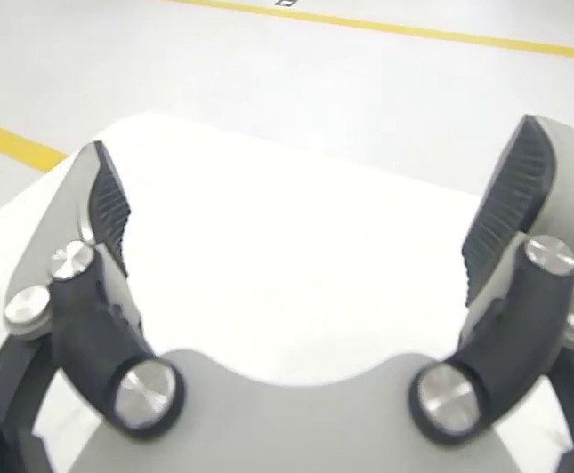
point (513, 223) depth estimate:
0.08 m
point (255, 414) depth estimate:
0.06 m
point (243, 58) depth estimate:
1.86 m
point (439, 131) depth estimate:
1.42 m
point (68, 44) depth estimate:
2.10 m
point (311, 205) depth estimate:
0.41 m
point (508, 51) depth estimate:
1.67 m
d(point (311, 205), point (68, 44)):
2.38 m
